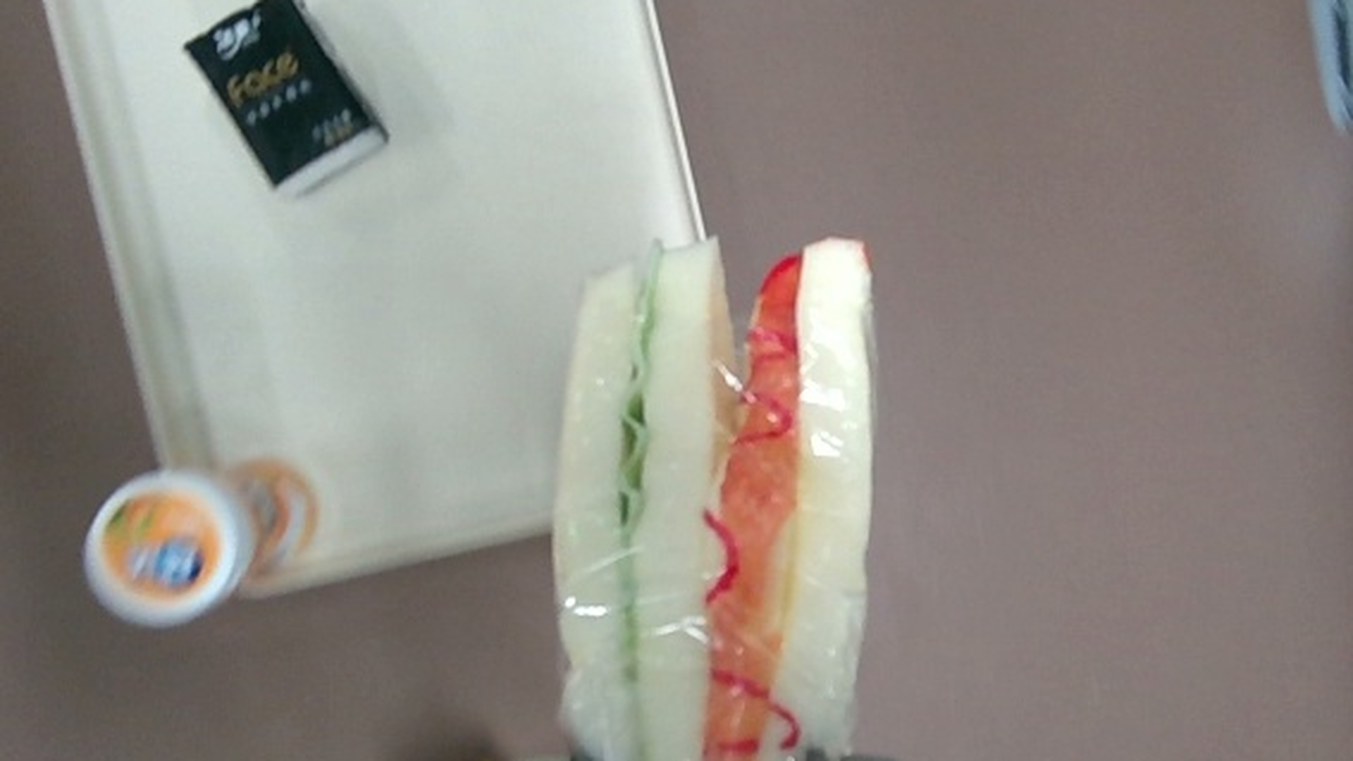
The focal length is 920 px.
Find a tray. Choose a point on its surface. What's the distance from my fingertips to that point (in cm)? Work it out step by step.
Where the fingertips would meet: pixel (716, 711), depth ≈ 15.5 cm
Tray: pixel (368, 332), depth ≈ 43.2 cm
Forward = object depth - fingertip depth = 43.2 - 15.5 = 27.7 cm
Right of the fingertips ≈ -18.1 cm
Down from the fingertips ≈ -8.3 cm
Total distance = √(forward² + right² + down²) = √(27.7² + (-18.1)² + (-8.3)²) = 34.1 cm
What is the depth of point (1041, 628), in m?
0.467
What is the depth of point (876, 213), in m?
0.454
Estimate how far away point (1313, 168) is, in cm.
47.3
